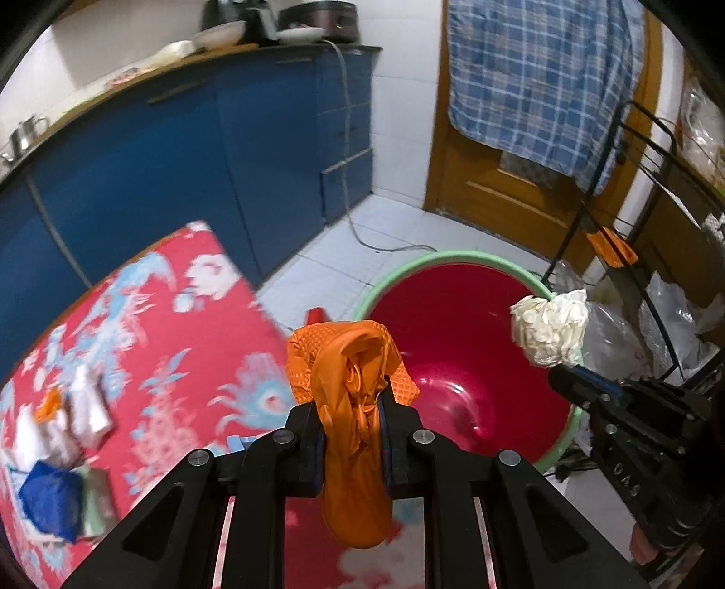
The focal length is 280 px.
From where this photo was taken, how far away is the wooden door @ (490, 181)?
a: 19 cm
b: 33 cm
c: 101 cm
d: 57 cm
c: 101 cm
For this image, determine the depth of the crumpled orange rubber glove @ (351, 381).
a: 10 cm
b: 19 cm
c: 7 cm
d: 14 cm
a: 10 cm
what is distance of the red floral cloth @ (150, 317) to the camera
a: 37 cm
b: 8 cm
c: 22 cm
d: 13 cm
c: 22 cm
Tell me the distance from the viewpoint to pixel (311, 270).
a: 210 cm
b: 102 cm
b: 102 cm
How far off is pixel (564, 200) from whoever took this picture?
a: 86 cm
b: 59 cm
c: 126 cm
a: 86 cm
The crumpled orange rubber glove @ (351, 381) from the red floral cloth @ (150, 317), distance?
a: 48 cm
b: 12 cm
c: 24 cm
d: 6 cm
c: 24 cm
